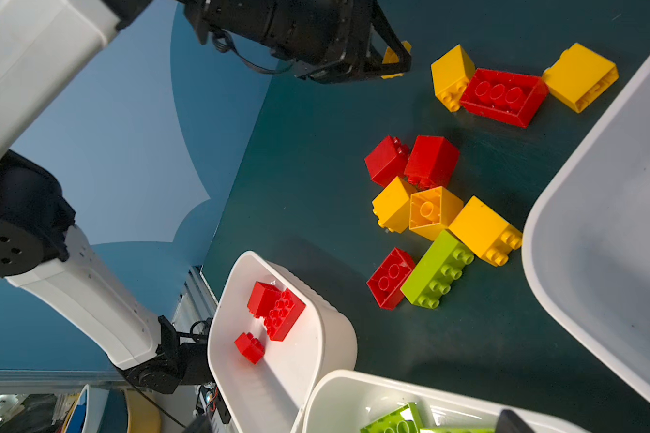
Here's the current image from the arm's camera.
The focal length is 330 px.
Which sideways nudge to the yellow lego at [581, 75] is the risky one with the yellow brick at [391, 204] nearby, left or right from the camera's view? Answer: Left.
From the camera's view, which of right or left makes the statement 'the yellow lego at [581, 75] lies to the ___ of the yellow brick at [391, 204]' untrue? Answer: Left.
